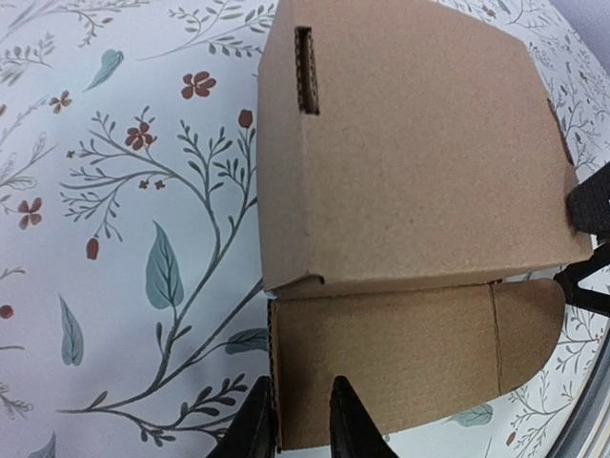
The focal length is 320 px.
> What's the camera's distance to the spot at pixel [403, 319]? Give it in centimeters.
around 11.9 centimeters
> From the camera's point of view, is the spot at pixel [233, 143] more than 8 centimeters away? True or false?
true
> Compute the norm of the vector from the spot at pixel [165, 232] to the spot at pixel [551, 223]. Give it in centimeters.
around 13.4 centimeters
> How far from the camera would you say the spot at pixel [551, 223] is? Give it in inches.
around 3.2 inches
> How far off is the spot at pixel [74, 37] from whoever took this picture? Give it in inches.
around 5.0 inches
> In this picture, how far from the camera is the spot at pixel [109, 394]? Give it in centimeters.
around 9.3 centimeters
